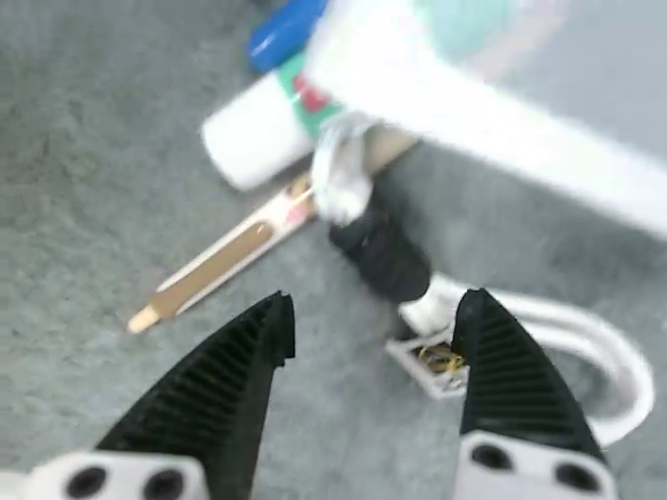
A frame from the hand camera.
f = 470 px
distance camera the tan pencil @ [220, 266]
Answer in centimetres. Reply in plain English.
It's about 13.6 cm away.
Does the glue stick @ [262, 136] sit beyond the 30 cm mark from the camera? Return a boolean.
false
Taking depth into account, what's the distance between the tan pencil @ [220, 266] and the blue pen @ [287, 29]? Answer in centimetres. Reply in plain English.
It comes to 6.6 cm.
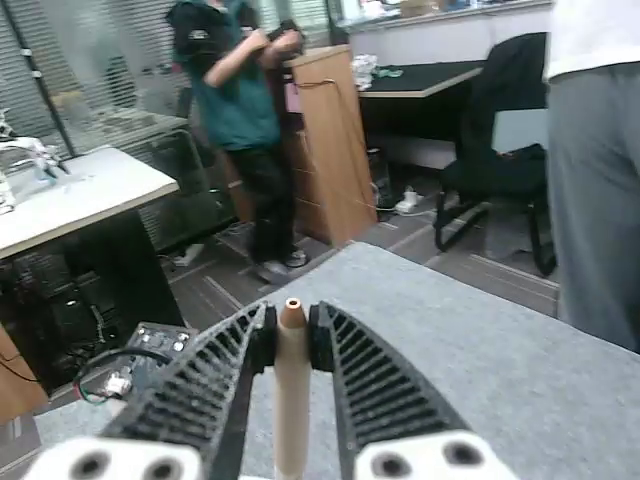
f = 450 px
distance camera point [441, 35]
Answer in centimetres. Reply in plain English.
It's about 205.6 cm away.
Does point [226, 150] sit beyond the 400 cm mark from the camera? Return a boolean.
false
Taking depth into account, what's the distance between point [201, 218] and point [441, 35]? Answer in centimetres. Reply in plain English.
It comes to 149.6 cm.
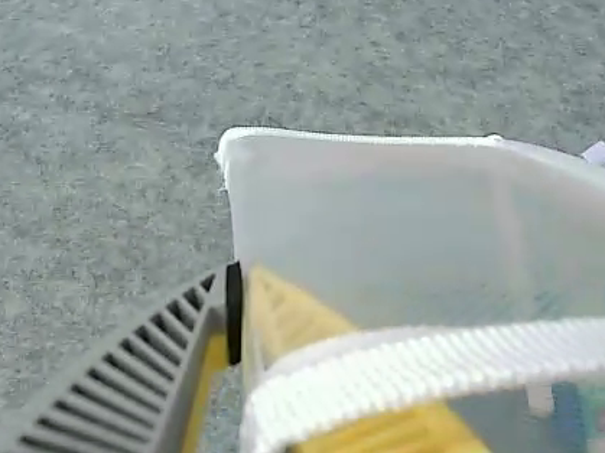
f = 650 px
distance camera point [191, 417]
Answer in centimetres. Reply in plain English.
It's about 10.1 cm away.
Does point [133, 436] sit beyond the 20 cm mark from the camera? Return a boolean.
false
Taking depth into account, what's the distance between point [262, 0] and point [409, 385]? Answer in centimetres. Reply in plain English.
It comes to 34.6 cm.
